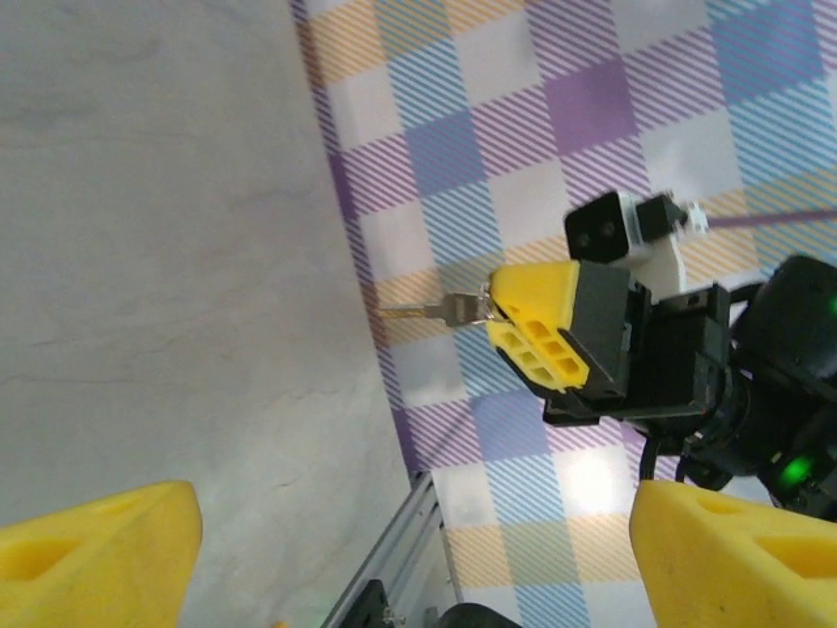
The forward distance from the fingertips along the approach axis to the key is 148 mm.
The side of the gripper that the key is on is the right.
